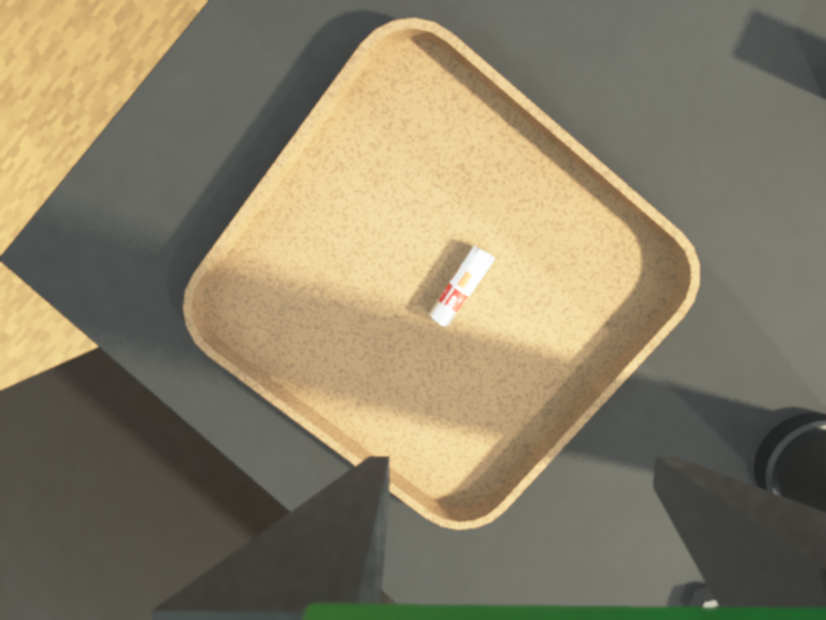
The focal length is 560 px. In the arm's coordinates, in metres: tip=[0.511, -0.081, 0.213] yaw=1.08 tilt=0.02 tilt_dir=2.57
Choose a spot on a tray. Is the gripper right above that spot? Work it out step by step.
Tray: at (392, 247)
Spot straight below the gripper: (456, 294)
Gap right in the image ≈ -0.049 m
Gap up in the image ≈ 0.035 m
Image right, in the arm's axes = (cos(yaw), sin(yaw)) = (cos(1.08), sin(1.08)) = (0.471, 0.882)
Image up, in the arm's axes = (-sin(yaw), cos(yaw)) = (-0.882, 0.471)
Move = gap right · image right + gap up · image up = -0.049 · (0.471, 0.882) + 0.035 · (-0.882, 0.471) = (-0.054, -0.027) m
Target = tip + move = (0.511, -0.081) + (-0.054, -0.027) = (0.457, -0.108) m
Distance to move = √((-0.054)² + (-0.027)²) = 0.060 m
Lined up (within 0.02 m)? 0.060 ≥ 0.02, so no
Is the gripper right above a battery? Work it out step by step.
Battery: at (461, 286)
Spot straight below the gripper: (456, 294)
Gap right in the image ≈ 0.003 m
Gap up in the image ≈ 0.006 m
Image right, in the arm's axes = (cos(yaw), sin(yaw)) = (cos(1.08), sin(1.08)) = (0.471, 0.882)
Image up, in the arm's axes = (-sin(yaw), cos(yaw)) = (-0.882, 0.471)
Move = gap right · image right + gap up · image up = 0.003 · (0.471, 0.882) + 0.006 · (-0.882, 0.471) = (-0.004, 0.005) m
Target = tip + move = (0.511, -0.081) + (-0.004, 0.005) = (0.507, -0.076) m
Distance to move = √((-0.004)² + 0.005²) = 0.006 m
Lined up (within 0.02 m)? 0.006 < 0.02, so yes
